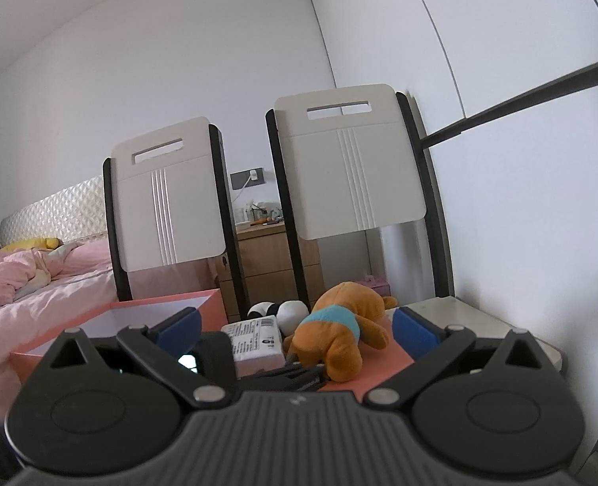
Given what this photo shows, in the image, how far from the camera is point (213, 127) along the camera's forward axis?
0.638 m

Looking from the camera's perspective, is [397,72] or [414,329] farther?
[397,72]

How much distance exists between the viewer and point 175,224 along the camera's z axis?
2.110 ft

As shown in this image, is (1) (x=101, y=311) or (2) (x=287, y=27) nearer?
(1) (x=101, y=311)

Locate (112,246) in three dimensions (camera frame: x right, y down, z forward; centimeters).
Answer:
(-47.0, 1.0, 64.0)

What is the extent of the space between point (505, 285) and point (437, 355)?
454 mm

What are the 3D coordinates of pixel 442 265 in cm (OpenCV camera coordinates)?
(32.1, 5.1, 60.8)

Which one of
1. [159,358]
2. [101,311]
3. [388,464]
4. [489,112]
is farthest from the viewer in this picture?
[101,311]

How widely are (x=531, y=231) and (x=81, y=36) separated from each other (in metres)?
2.757

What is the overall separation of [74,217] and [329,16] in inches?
70.79

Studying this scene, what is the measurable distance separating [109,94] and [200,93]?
673 mm

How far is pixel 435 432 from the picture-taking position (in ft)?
0.139

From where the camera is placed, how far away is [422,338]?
0.324 ft

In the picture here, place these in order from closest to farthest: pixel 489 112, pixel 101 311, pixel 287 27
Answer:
pixel 489 112 < pixel 101 311 < pixel 287 27

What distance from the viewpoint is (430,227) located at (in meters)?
0.614

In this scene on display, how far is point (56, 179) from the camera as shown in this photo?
1463mm

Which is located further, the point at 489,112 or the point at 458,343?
the point at 489,112

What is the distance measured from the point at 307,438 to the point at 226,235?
2.022 ft

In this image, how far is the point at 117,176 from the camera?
64.7 centimetres

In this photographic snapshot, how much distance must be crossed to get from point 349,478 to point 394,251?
3.617ft

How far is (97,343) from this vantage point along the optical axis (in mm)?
73

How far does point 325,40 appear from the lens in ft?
4.512

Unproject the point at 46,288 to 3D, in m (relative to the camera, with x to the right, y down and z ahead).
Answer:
(-0.896, 0.166, 0.757)
